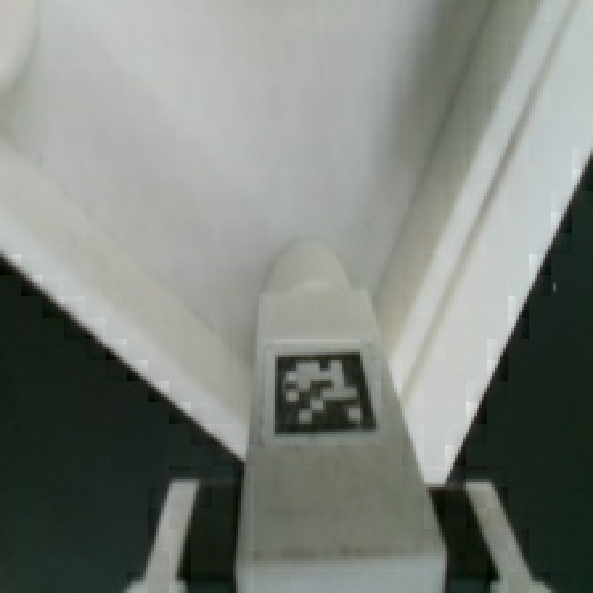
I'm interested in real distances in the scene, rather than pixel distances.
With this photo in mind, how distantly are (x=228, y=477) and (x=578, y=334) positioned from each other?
140mm

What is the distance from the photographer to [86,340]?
0.488 ft

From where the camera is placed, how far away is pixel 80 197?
0.453 feet

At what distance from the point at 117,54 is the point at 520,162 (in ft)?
0.402

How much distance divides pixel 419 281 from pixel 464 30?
51mm

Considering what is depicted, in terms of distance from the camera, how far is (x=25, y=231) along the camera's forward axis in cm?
11.5

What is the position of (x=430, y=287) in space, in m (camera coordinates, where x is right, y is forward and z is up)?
(0.039, 0.126, 0.001)

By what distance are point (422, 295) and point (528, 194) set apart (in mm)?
34

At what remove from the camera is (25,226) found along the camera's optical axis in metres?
0.116

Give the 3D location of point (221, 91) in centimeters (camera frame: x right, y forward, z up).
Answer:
(-2.6, 13.6, 3.7)

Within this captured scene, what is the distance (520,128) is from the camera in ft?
0.392

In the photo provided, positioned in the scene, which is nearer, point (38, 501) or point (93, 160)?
point (93, 160)

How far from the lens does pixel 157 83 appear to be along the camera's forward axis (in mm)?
134

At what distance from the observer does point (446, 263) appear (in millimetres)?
125

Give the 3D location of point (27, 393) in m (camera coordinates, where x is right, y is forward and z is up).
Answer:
(-0.098, 0.150, -0.020)

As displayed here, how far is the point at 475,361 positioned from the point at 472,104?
4.5cm

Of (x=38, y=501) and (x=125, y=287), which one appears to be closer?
(x=125, y=287)

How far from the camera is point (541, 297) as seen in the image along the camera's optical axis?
160 mm

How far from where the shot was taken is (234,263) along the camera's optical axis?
5.78 inches

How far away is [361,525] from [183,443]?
11.2cm
